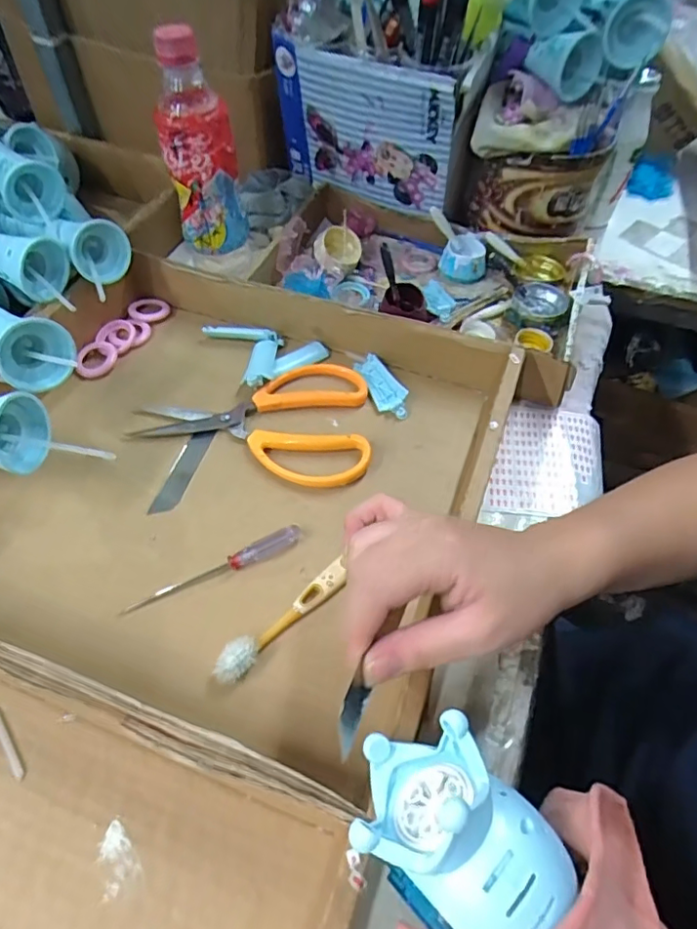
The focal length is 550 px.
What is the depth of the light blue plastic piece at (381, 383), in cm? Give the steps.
Edges: (368, 354), (403, 419)
Real size across the line of sight ~ 6.3 cm
Apparent size = sqrt((403 - 368)**2 + (419 - 354)**2) = 74 px
Distance from the camera = focal length * real size / apparent size = 550 * 6.3 / 74 = 46.8 cm
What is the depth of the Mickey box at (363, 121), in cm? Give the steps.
Edges: (274, 29), (441, 208)
Real size across the line of sight ~ 23.3 cm
Apparent size = sqrt((441 - 274)**2 + (208 - 29)**2) = 245 px
Distance from the camera = focal length * real size / apparent size = 550 * 23.3 / 245 = 52.3 cm
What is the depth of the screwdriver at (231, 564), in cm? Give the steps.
Edges: (124, 615), (300, 527)
Real size across the line of sight ~ 12.8 cm
Apparent size = sqrt((300 - 124)**2 + (615 - 527)**2) = 197 px
Distance from the camera = focal length * real size / apparent size = 550 * 12.8 / 197 = 35.7 cm
